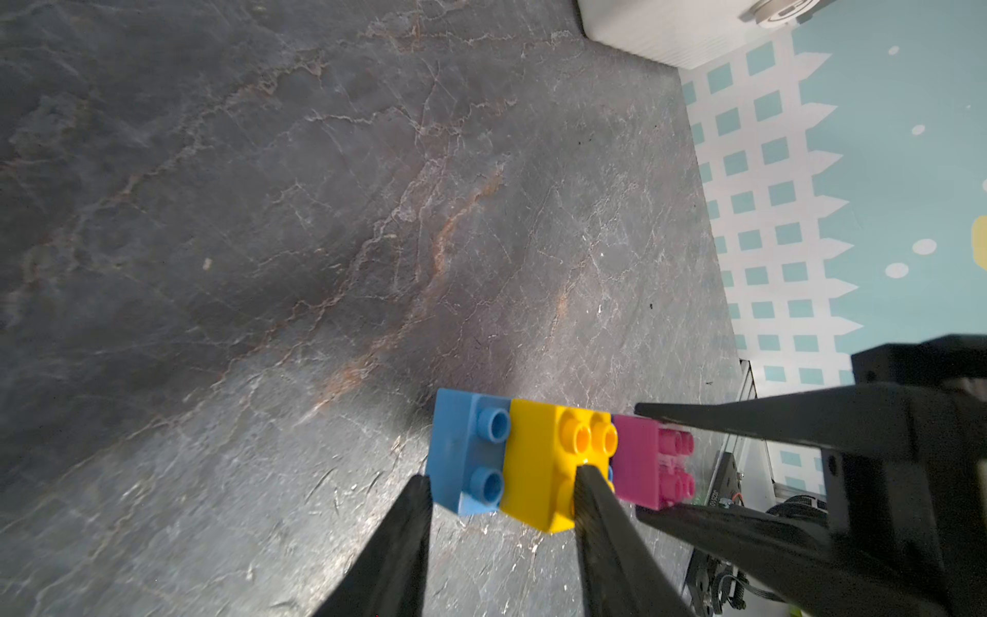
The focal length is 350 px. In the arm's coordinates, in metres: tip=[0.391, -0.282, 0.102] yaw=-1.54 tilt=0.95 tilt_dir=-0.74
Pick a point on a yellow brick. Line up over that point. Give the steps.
Yellow brick: pixel (538, 459)
Going straight down, the gripper lands at: (497, 495)
Offset right in the image ≈ 0.009 m
Offset up in the image ≈ 0.008 m
Image right, in the arm's axes = (cos(yaw), sin(yaw)) = (cos(-1.54), sin(-1.54)) = (0.031, -1.000)
Image up, in the arm's axes = (-sin(yaw), cos(yaw)) = (1.000, 0.031)
Move = offset right * image right + offset up * image up = 0.009 * (0.031, -1.000) + 0.008 * (1.000, 0.031) = (0.008, -0.009) m
New position = tip + move = (0.391, -0.282) + (0.008, -0.009) = (0.399, -0.291) m
Length of the move = sqrt(0.008^2 + (-0.009)^2) = 0.012 m
Lined up already (within 0.02 m)? 0.012 < 0.02, so yes
